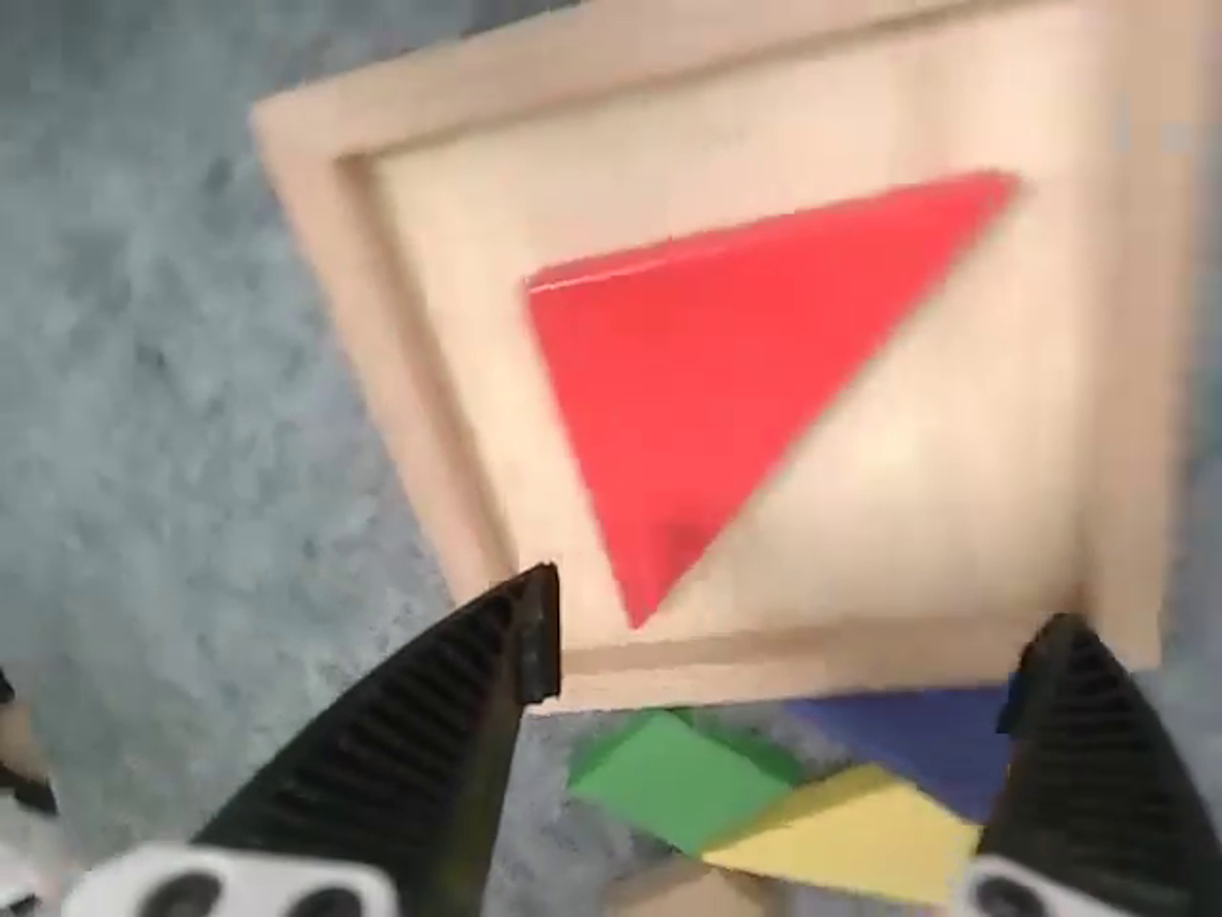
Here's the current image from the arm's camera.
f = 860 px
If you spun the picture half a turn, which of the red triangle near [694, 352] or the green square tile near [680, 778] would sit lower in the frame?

The red triangle

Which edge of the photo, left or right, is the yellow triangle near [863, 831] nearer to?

Right

